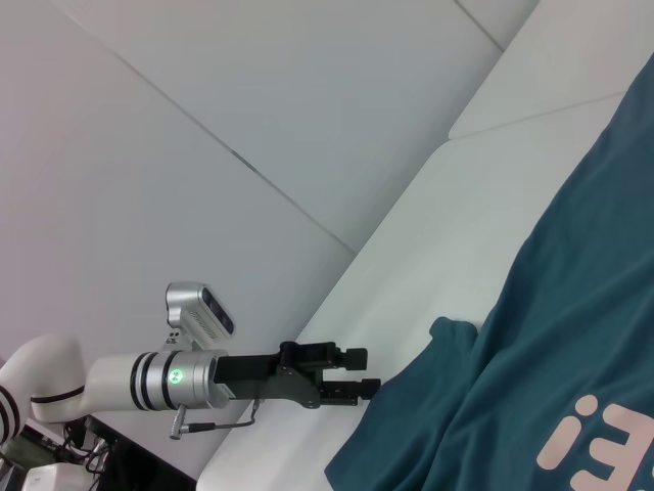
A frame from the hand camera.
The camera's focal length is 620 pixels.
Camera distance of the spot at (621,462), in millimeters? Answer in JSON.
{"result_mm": 328}
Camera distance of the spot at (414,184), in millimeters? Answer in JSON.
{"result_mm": 896}
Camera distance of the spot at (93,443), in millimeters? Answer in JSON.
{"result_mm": 1567}
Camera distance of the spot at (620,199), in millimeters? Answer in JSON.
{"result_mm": 470}
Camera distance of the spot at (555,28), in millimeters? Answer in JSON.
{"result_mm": 849}
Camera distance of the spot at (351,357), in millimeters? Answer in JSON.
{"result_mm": 613}
